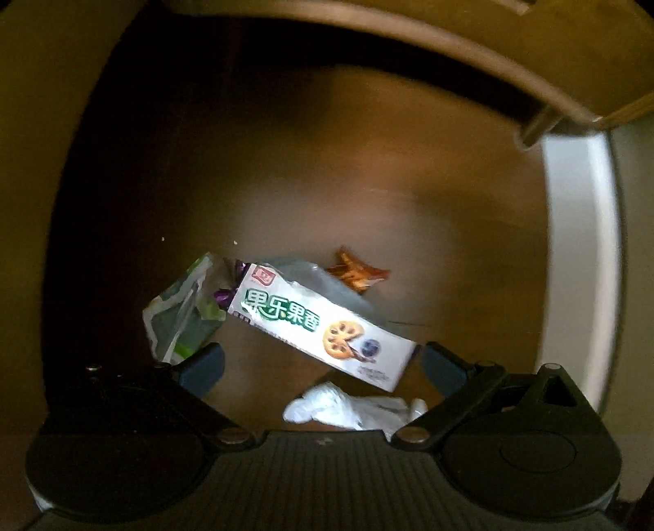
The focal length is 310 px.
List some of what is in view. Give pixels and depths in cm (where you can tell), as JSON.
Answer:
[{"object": "white panel", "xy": [581, 245], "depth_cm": 30.2}, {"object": "white biscuit box", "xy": [323, 327]}, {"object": "green wrapper", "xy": [180, 311], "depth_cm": 25.8}, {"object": "orange wrapper", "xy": [356, 274], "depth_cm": 30.5}, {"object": "brown floor", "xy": [409, 184], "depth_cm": 32.5}]

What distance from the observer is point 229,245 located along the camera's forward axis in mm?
304

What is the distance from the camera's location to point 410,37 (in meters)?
0.21

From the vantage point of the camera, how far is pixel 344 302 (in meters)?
0.30

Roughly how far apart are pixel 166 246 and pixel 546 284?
48.5cm

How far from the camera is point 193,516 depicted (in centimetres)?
3.5

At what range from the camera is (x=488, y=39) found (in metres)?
0.19

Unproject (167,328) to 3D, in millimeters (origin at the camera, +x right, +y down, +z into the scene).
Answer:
(-148, 53, 258)

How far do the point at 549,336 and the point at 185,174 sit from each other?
1.675 feet

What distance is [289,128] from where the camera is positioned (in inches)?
12.22

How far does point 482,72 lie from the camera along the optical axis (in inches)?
13.37

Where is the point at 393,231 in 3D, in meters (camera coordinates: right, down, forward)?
(0.073, -0.044, 0.323)

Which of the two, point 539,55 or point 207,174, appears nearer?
point 539,55

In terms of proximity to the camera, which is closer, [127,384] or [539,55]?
[127,384]

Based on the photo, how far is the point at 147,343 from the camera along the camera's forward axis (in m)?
0.29

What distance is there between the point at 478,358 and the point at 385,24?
379mm

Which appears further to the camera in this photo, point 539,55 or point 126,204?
point 126,204

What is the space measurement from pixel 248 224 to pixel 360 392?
0.22 meters
